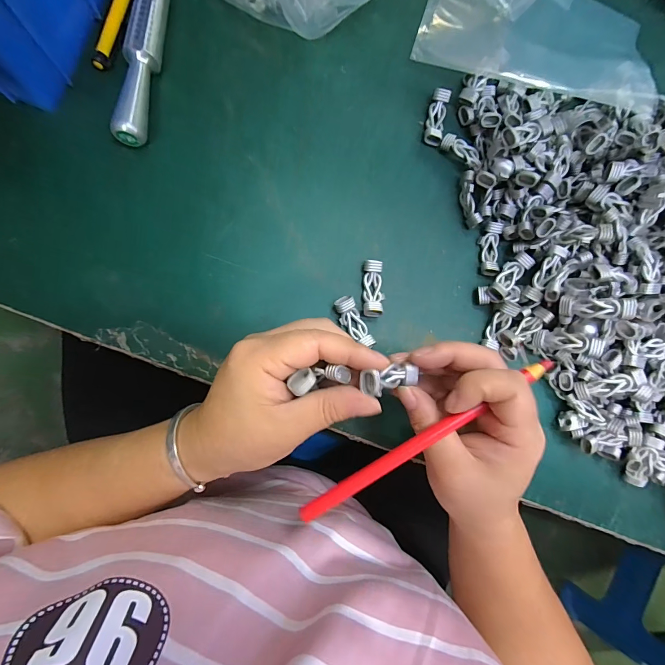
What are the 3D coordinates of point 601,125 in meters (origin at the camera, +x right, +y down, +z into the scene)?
(0.220, -0.170, 0.284)

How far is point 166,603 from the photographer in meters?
0.155

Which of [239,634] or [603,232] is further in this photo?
[603,232]

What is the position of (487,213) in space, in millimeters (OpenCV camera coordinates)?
(130, -99, 289)

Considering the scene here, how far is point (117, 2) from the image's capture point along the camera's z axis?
10.01 inches

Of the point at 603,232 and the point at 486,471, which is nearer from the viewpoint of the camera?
the point at 486,471

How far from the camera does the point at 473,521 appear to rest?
208mm

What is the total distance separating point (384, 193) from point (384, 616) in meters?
0.295

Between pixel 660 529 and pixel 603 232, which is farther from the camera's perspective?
pixel 660 529

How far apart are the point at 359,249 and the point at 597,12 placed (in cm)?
34.0

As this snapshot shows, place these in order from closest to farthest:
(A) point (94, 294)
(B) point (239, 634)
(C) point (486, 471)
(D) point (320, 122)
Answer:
(B) point (239, 634) → (C) point (486, 471) → (A) point (94, 294) → (D) point (320, 122)

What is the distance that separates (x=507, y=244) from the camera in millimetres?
302

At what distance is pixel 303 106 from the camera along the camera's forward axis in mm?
282

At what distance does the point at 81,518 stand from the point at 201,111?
29.2 cm

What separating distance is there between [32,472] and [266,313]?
0.175 metres

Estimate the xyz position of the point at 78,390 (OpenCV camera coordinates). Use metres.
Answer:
(-0.288, 0.066, 0.392)

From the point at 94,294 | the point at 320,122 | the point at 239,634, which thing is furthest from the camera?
the point at 320,122

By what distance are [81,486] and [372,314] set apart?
0.719 ft

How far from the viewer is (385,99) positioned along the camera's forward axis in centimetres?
29.2

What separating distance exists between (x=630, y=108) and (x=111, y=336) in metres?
0.465

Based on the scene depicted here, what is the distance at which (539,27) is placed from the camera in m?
0.323

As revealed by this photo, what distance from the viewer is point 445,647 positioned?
0.197m

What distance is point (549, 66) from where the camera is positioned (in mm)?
311
